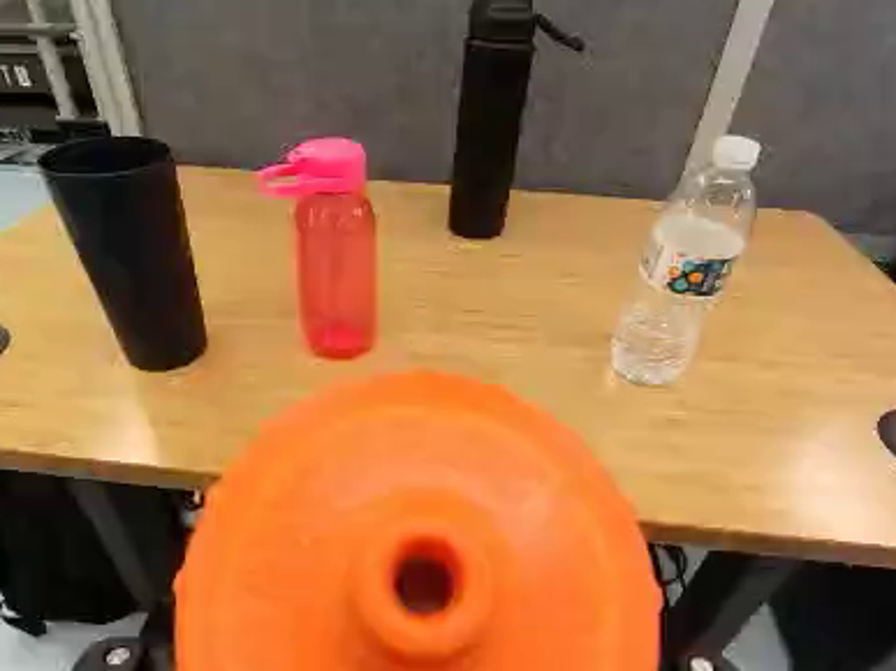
**Question:** Quick one: the black cup narrower than 0.04 m? Reply YES or NO.
**Answer:** NO

**Question:** Compared with the black bottle, which side is the black cup on in the image, left or right?
**Answer:** Left

**Question:** If the black bottle is the reference, is the black cup closer to the camera or farther away?
**Answer:** Closer

**Question:** In this photo, which way must the black bottle travel vertically to reach the black cup: up or down?
**Answer:** Down

